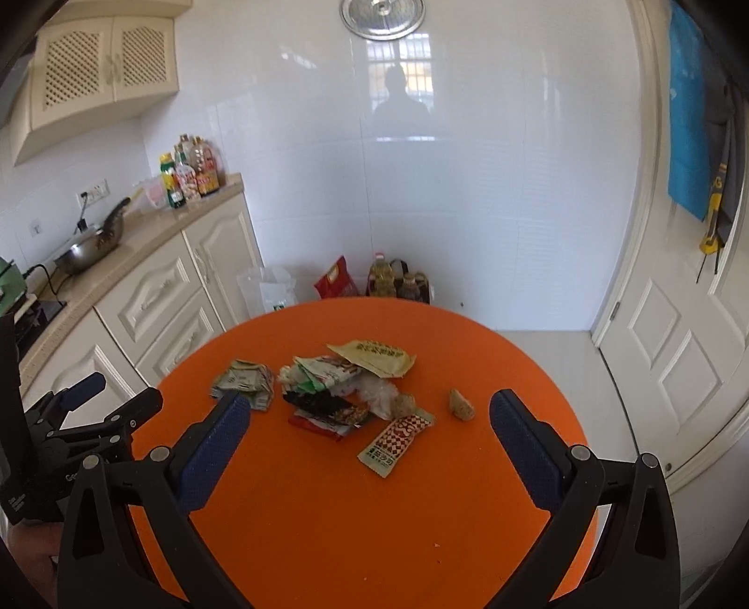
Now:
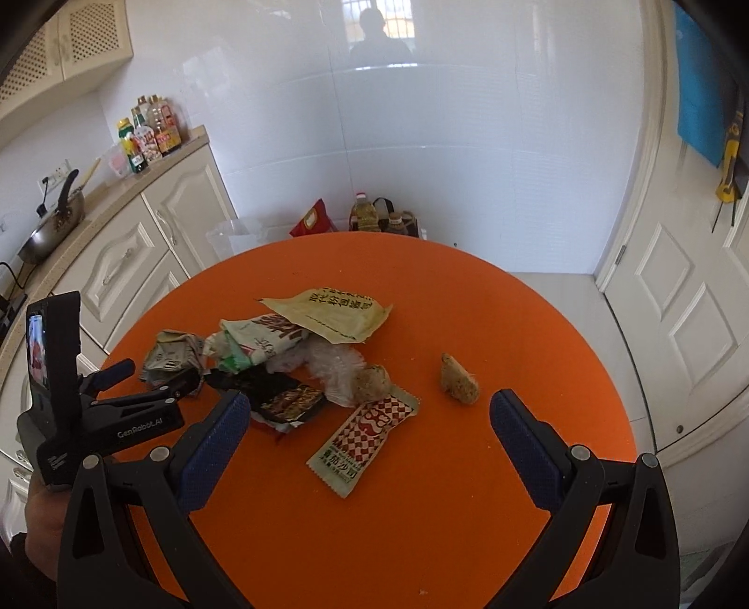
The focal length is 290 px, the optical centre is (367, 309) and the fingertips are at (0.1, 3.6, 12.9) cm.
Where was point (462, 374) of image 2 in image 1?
[463, 401]
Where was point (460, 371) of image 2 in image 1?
[462, 400]
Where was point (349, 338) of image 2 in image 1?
[390, 374]
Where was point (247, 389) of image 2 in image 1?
[313, 406]
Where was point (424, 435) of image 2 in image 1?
[438, 439]
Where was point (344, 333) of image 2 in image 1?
[386, 371]
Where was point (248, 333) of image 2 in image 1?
[317, 367]
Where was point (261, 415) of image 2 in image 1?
[328, 423]
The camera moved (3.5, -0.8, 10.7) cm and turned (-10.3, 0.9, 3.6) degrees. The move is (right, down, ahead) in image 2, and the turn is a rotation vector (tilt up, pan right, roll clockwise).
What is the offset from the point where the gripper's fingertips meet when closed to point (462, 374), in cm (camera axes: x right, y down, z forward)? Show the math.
Match in image 1: (463, 401)
Lens distortion: too large to triangulate
Depth ≈ 18.6 cm
Right of the camera ≈ 6.5 cm
Down from the camera ≈ 4.4 cm
From the fingertips = (right, down, depth) - fingertips = (6.5, 4.4, 18.6) - (0.1, 3.6, 12.9) = (6.4, 0.8, 5.7) cm
Would closing now pinch that exact spot? no
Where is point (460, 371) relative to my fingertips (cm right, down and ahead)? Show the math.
Match in image 1: (462, 400)
Lens distortion: too large to triangulate
Depth ≈ 18.8 cm
Right of the camera ≈ 6.3 cm
Down from the camera ≈ 4.3 cm
From the fingertips = (right, down, depth) - fingertips = (6.3, 4.3, 18.8) - (0.1, 3.6, 12.9) = (6.2, 0.7, 5.9) cm
Would closing now pinch that exact spot? no
